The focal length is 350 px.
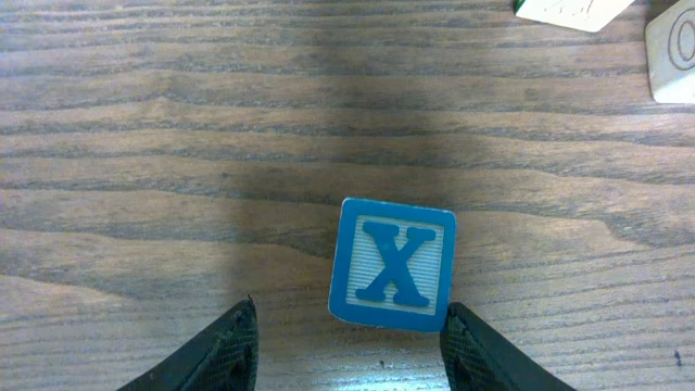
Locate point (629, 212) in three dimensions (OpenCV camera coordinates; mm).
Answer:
(96, 6, 120)

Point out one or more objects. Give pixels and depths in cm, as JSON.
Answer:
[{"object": "bright blue block", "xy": [393, 264], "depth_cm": 8.8}]

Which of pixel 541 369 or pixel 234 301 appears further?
pixel 234 301

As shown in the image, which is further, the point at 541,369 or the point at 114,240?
the point at 114,240

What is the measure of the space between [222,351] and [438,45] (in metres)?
0.119

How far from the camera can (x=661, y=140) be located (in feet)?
0.402

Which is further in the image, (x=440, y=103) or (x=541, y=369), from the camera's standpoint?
(x=440, y=103)

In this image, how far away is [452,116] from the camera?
0.408ft

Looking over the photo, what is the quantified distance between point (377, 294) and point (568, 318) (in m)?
0.073

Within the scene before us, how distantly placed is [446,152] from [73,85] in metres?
0.137

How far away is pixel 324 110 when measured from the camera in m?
0.125

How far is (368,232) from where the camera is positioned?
0.089 meters

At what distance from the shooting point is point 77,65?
0.128 metres

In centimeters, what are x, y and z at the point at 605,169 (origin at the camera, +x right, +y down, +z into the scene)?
(8.9, -0.9, 12.2)

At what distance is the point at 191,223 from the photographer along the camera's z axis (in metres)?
0.121

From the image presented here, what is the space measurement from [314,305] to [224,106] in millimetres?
76

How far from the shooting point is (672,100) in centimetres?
12.2

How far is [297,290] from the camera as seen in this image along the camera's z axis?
117mm
